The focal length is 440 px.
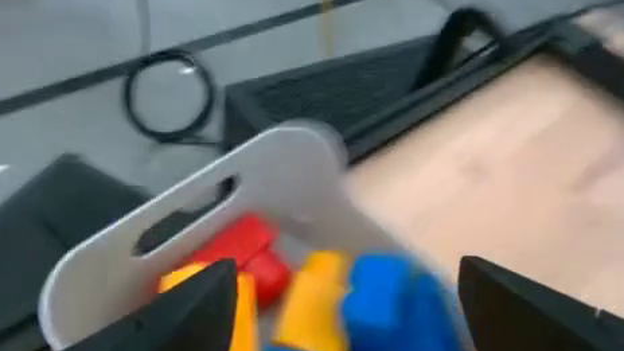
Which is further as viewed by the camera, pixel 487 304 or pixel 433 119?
pixel 433 119

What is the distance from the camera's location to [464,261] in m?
0.10

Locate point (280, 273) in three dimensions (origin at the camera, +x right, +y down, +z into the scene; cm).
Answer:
(-1.6, 4.9, 21.3)

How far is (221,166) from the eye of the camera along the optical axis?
0.612 feet

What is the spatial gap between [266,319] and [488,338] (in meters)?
0.14

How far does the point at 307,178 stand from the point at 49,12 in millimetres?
1866

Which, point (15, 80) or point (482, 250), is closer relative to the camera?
point (482, 250)

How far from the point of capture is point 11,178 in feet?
3.80

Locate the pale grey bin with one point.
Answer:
[194,211]

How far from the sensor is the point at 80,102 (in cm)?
138.3

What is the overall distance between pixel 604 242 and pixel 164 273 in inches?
12.01

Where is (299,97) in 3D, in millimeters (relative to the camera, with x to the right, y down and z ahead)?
(-22, -135, 768)

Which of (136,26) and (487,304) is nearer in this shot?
(487,304)

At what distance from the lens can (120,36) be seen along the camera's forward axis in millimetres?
1664

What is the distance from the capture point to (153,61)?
4.687ft

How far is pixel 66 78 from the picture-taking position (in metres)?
1.46

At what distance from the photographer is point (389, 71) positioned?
0.88m

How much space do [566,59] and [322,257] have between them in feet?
1.26
